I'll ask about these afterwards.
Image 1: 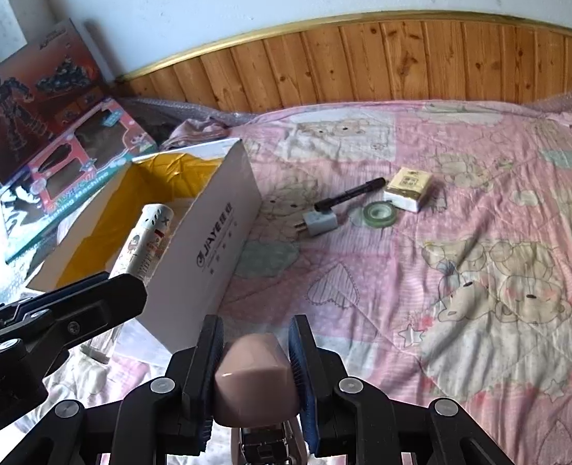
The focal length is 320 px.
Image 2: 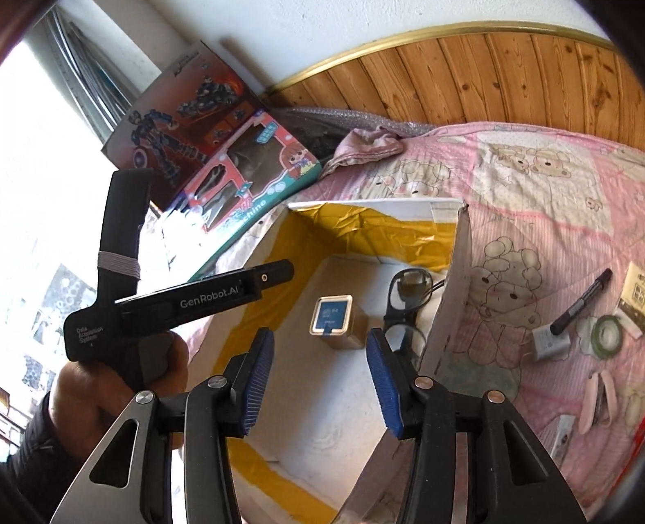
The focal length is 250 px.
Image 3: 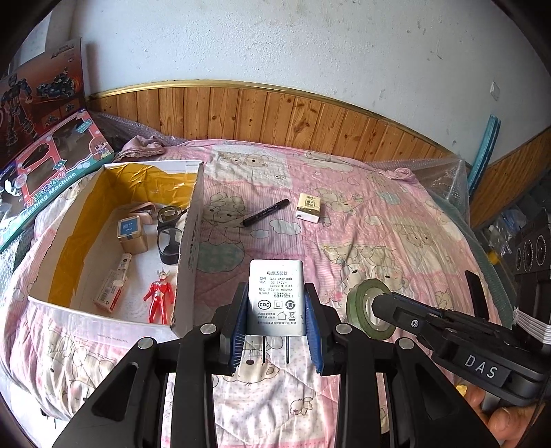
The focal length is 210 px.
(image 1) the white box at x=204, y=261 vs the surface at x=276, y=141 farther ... The surface at x=276, y=141.
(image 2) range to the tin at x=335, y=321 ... 26.8 cm.
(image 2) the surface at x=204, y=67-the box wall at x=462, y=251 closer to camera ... The box wall at x=462, y=251.
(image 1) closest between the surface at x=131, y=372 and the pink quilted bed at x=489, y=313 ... The pink quilted bed at x=489, y=313.
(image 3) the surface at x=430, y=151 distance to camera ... 72.1 cm.
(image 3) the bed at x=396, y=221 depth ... 55.8 cm.
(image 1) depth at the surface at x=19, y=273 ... 52.6 cm.
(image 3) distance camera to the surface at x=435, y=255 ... 48.1 cm.
